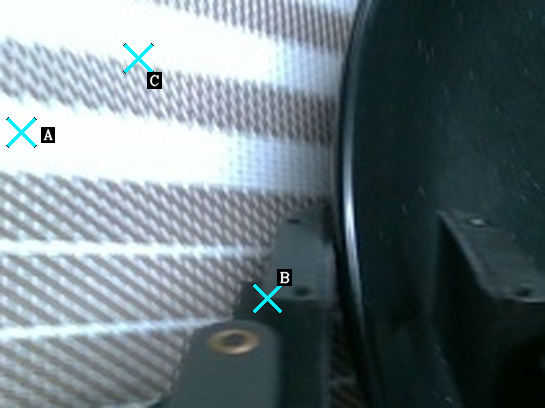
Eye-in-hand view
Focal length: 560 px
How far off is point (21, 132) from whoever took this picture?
3.7 in
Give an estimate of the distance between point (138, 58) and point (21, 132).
1.0 in
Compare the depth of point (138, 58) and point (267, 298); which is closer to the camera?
Point (267, 298)
